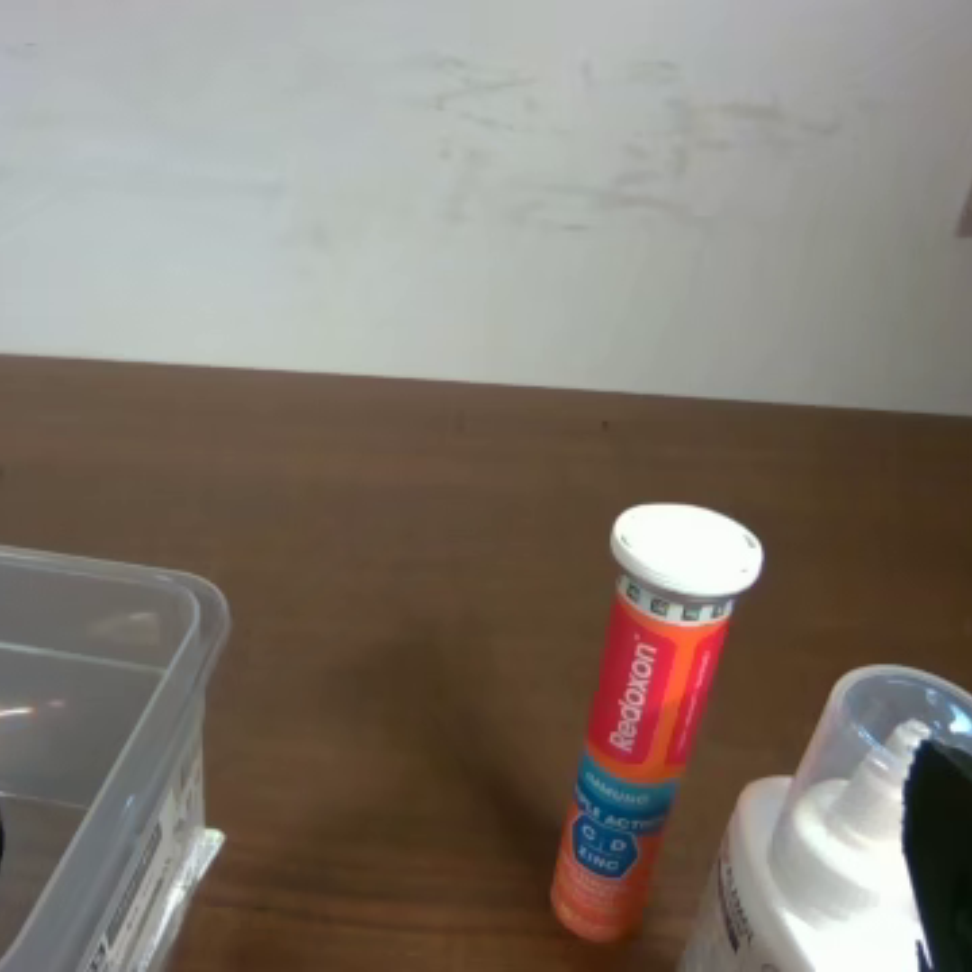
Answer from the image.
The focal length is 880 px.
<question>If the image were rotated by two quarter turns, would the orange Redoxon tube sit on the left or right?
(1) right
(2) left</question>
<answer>(2) left</answer>
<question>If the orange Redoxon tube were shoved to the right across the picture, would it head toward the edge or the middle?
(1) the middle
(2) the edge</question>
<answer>(2) the edge</answer>
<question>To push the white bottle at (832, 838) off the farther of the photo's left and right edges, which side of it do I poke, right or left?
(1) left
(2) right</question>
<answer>(2) right</answer>
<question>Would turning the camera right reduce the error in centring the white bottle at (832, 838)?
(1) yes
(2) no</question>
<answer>(1) yes</answer>
